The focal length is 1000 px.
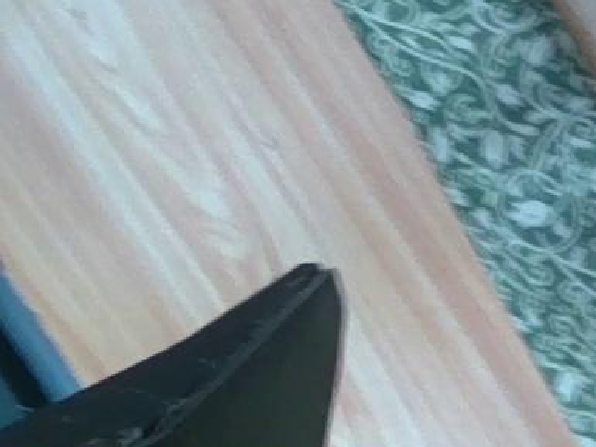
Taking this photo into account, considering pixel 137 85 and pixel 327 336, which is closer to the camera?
pixel 327 336

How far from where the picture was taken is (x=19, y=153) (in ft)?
0.945

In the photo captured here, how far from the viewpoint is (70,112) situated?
0.271 metres

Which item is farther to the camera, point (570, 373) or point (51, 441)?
point (570, 373)

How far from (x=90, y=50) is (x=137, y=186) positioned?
3.5 cm

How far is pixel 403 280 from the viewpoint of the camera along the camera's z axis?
0.728ft

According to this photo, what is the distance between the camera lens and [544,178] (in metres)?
0.179

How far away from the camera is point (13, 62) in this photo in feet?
0.912

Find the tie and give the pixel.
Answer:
(486, 67)

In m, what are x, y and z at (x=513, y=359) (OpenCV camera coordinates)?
(0.046, 0.029, 0.210)

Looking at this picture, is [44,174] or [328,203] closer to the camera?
[328,203]

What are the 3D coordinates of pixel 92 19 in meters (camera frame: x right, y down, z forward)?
(-0.048, -0.049, 0.256)

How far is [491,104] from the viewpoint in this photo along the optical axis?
0.180 m

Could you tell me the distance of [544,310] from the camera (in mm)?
190

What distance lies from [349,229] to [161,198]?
0.183ft

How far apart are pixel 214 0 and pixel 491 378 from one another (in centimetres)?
10.4

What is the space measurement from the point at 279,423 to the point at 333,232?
0.108 meters

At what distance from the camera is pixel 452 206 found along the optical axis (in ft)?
0.637
